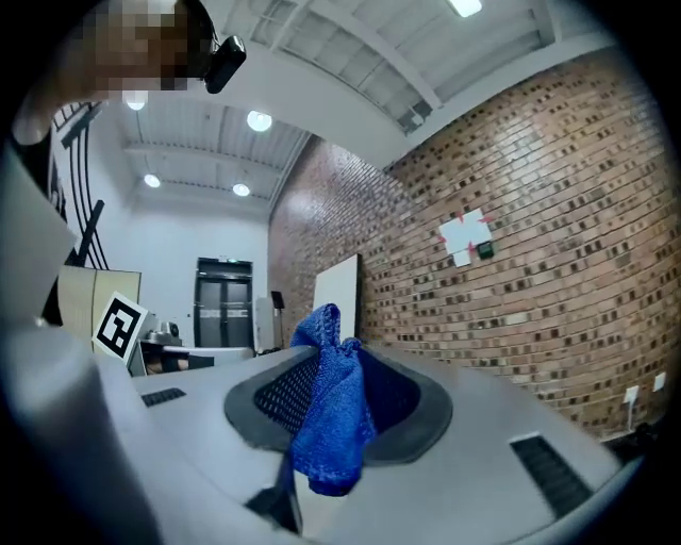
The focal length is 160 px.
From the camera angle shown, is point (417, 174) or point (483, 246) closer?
point (483, 246)

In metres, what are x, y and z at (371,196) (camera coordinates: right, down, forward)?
(0.328, -0.759, 1.579)

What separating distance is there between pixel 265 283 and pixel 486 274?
19.898ft

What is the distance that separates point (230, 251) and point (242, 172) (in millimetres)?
2812

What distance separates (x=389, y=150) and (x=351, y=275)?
4.095 ft

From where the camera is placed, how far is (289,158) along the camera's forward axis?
4.141 metres

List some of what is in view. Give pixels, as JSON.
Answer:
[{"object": "blue cloth", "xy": [329, 409]}]

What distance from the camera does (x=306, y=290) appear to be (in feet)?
8.806

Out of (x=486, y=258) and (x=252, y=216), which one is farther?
(x=252, y=216)

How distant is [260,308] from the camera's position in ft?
14.719

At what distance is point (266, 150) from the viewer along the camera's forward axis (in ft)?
13.296

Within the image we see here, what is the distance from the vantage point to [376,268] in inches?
58.37

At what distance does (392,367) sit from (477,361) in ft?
3.810

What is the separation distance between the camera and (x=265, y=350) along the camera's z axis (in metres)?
3.507

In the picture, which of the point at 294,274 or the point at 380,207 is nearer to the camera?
the point at 380,207

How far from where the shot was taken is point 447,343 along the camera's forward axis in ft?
2.945

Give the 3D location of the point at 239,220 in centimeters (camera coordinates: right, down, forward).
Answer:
(-388.1, -185.0, 546.6)

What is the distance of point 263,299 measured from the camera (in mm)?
4605
